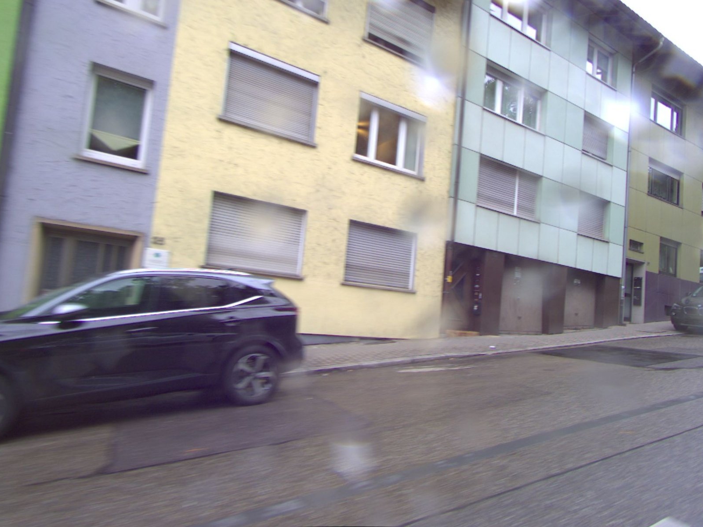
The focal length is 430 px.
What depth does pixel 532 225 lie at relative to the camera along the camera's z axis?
12.9 meters

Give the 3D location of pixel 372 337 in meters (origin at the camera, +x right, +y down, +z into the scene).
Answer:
(0.47, 1.61, 9.69)

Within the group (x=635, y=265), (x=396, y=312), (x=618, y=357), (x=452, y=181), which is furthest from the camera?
(x=635, y=265)

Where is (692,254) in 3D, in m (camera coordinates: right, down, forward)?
(14.30, -0.38, 18.14)

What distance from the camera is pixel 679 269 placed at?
57.8 feet

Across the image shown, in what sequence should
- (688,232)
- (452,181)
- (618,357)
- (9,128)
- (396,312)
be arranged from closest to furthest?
1. (9,128)
2. (618,357)
3. (396,312)
4. (452,181)
5. (688,232)

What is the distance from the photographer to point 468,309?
39.2 ft

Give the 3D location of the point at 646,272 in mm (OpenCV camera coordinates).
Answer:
(11144, 326, 16331)

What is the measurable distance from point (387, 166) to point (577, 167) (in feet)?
24.6

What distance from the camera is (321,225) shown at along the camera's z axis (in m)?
9.36

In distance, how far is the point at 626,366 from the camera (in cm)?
745

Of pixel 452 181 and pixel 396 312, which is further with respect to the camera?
pixel 452 181

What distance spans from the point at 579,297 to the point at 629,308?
3.00 m

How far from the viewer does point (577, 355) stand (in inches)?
324

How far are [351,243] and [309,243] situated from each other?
43.8 inches

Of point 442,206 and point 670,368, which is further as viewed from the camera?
point 442,206

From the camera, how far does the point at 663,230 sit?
17.0 m

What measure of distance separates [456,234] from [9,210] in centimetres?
920

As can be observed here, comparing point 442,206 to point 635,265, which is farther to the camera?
point 635,265

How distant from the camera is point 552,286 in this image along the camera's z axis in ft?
44.1

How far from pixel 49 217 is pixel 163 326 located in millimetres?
3888

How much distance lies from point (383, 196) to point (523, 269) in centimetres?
568

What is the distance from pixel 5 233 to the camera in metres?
6.63
